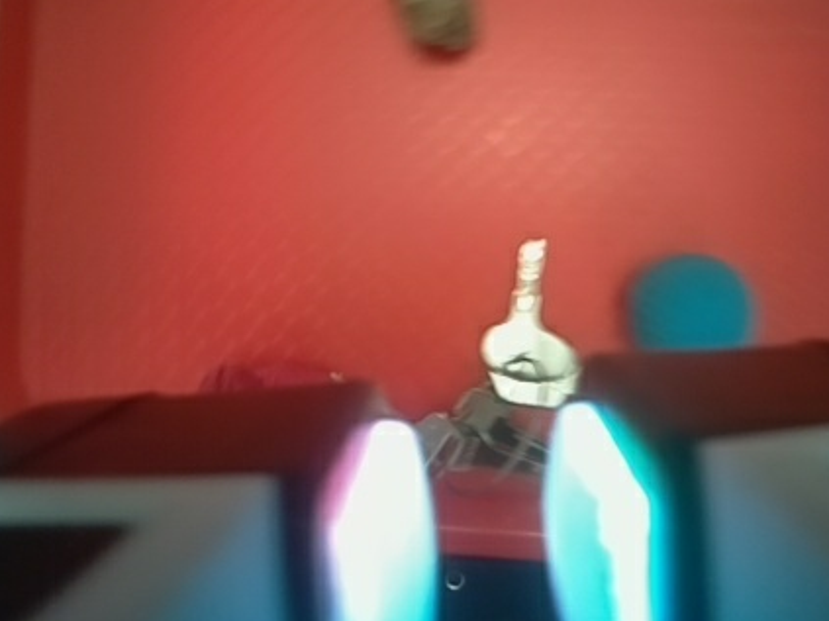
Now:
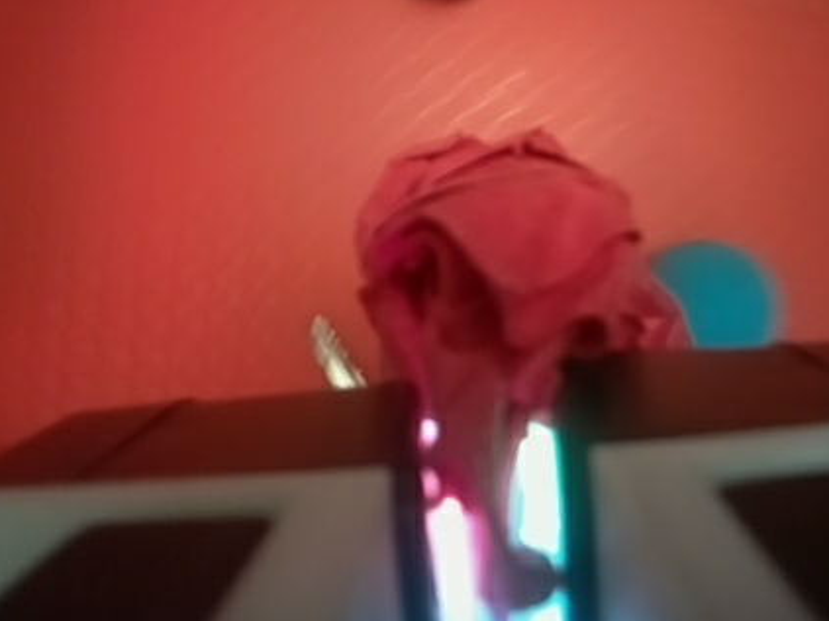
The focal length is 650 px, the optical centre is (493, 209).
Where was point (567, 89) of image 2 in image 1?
[558, 128]
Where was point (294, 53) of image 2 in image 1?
[322, 117]
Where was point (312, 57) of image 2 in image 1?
[337, 119]
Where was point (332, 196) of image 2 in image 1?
[363, 237]
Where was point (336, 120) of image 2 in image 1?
[361, 172]
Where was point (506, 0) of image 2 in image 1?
[500, 55]
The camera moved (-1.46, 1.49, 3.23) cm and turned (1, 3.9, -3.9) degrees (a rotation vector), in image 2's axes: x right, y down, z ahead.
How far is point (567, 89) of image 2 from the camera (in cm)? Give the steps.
Match in image 1: (558, 128)
Lens distortion: small
With the camera's turn undone = (558, 128) rotated by (-1, -3.9, 3.9) degrees = (518, 143)
Parallax in y = 143 - 89 = 54 px
Pixels from centre = 143 - 209 = -66 px
Depth = (focal length · move down - pixels from centre · move ahead) / parallax = (650 · 1.49 - (-66) · 3.23) / 54 = (968.5 - (-213.18)) / 54 = 1181.68 / 54 = 21.9 cm
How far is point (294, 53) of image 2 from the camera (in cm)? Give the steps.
Match in image 1: (322, 117)
Lens distortion: small
With the camera's turn undone = (322, 117) rotated by (-1, -3.9, 3.9) degrees = (281, 114)
Parallax in y = 114 - 53 = 61 px
Pixels from centre = 114 - 209 = -95 px
Depth = (focal length · move down - pixels from centre · move ahead) / parallax = (650 · 1.49 - (-95) · 3.23) / 61 = (968.5 - (-306.85)) / 61 = 1275.35 / 61 = 20.9 cm
